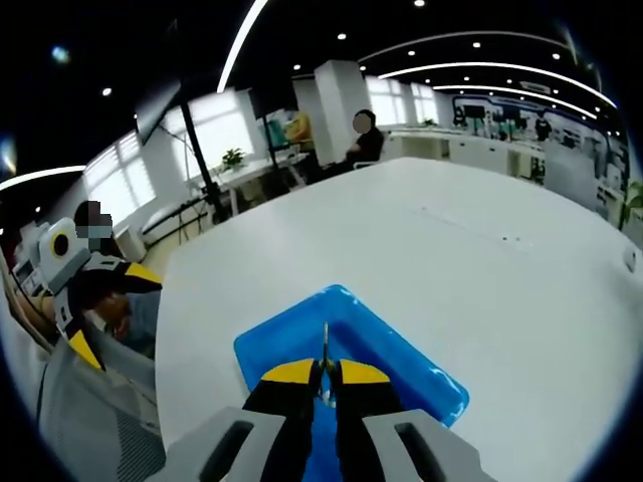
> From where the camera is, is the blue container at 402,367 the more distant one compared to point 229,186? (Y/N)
N
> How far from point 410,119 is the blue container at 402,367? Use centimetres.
608.2cm
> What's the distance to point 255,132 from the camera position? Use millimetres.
3428mm
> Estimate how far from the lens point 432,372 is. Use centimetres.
11.9cm
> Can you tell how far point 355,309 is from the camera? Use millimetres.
192mm
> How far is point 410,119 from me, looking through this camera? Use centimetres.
443.0cm
